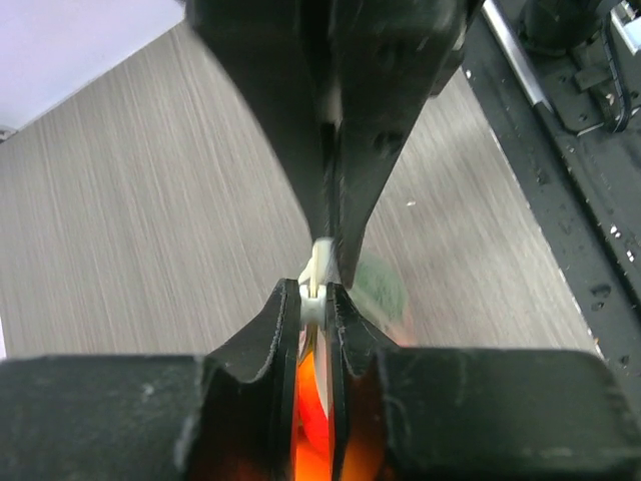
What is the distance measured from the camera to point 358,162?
11.1 centimetres

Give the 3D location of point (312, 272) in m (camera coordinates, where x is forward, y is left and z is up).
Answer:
(0.143, 0.003, -0.011)

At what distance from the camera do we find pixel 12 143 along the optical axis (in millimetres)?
609

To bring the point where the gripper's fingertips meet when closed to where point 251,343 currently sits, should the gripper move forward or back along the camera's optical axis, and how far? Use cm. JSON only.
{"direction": "back", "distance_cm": 6.2}

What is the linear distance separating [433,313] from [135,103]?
46.7 centimetres

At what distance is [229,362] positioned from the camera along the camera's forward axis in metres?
0.07

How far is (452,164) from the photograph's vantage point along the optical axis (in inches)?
14.99

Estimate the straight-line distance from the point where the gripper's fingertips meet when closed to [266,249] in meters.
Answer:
0.29

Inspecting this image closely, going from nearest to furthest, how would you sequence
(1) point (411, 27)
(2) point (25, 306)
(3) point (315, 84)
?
1. (1) point (411, 27)
2. (3) point (315, 84)
3. (2) point (25, 306)

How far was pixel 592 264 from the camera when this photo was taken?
1.118 feet

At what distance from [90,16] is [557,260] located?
0.63 metres

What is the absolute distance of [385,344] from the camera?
0.290ft

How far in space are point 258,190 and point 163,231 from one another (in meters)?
0.14

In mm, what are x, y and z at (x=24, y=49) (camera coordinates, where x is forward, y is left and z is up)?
(534, 407, 265)

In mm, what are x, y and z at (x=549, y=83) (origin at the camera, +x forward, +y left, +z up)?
(354, -208, 145)

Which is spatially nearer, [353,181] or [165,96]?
[353,181]

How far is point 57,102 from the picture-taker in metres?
0.59

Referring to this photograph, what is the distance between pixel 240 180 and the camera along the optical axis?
0.46 metres

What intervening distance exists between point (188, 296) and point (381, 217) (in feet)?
0.80

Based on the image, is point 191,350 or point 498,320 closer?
point 498,320

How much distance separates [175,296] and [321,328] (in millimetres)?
382

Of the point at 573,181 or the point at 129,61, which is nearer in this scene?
the point at 573,181

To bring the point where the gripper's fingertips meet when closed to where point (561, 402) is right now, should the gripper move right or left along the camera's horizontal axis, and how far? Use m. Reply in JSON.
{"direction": "right", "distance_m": 0.023}

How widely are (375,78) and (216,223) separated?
1.329 feet

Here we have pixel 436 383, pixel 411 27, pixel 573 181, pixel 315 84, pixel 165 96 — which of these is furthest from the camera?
pixel 165 96

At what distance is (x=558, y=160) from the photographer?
35.7 centimetres

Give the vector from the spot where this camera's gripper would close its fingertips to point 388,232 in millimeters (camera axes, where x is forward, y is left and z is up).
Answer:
(245, -70, 28)
